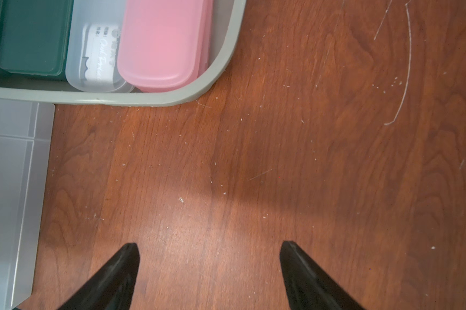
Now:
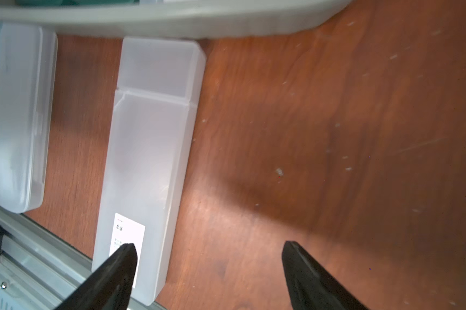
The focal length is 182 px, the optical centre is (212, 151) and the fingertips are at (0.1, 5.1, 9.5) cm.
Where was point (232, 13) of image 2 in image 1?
[122, 103]
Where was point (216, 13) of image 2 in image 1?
[111, 103]
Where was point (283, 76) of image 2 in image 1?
[179, 130]
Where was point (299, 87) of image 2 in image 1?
[190, 138]
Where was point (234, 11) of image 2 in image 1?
[122, 102]
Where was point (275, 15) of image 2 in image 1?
[151, 104]
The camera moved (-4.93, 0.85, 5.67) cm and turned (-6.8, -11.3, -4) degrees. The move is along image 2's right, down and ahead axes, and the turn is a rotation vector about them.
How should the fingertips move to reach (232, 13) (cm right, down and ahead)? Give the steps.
Same point in image 1: (122, 103)
Lens distortion: small
With the camera's turn undone = (122, 103) rotated by (6.8, 11.3, 4) degrees = (165, 79)
Disparity in x = 165 - 232 = -67 px
Pixels from centre = 165 - 212 = -47 px
Depth = (focal length * move right - pixels from centre * move ahead) / disparity = (182 * (-4.93) - (-47) * 5.67) / (-67) = (-897.26 - (-266.49)) / (-67) = -630.77 / (-67) = 9.4 cm
Right of the camera ~ 1.0 cm
Down from the camera ~ -6.7 cm
From the fingertips = (right, down, depth) - fingertips = (1.0, -6.7, 9.4) - (0.1, 5.1, 9.5) = (0.9, -11.8, -0.1) cm
Between the fingers? no
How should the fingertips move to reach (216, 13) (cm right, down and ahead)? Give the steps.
Same point in image 1: (111, 103)
Lens distortion: small
With the camera's turn undone = (111, 103) rotated by (6.8, 11.3, 4) degrees = (155, 79)
Disparity in y = 79 - 13 = 66 px
Pixels from centre = 79 - 151 = -72 px
Depth = (focal length * move down - pixels from centre * move ahead) / disparity = (182 * 0.85 - (-72) * 5.67) / 66 = (154.7 - (-408.24)) / 66 = 562.94 / 66 = 8.5 cm
Right of the camera ~ 0.2 cm
Down from the camera ~ -6.0 cm
From the fingertips = (right, down, depth) - fingertips = (0.2, -6.0, 8.5) - (0.1, 5.1, 9.5) = (0.1, -11.1, -1.0) cm
Between the fingers? no
